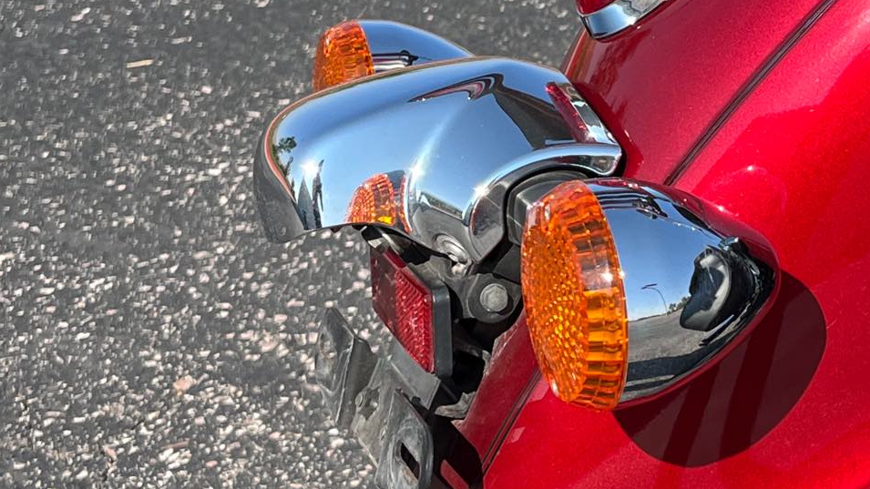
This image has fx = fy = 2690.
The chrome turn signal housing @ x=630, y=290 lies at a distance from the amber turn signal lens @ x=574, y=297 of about 1.9 cm.
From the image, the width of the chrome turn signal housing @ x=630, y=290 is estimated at 7.8 cm.
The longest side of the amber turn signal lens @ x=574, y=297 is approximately 7.1 cm.
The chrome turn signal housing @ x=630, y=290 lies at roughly 85.2 cm from the camera.
